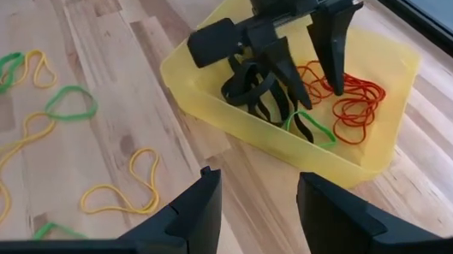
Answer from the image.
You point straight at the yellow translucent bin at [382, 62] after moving one hundred eighty-six millimetres right and eleven millimetres up.
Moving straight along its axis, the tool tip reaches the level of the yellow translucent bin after two hundred eighty-nine millimetres.
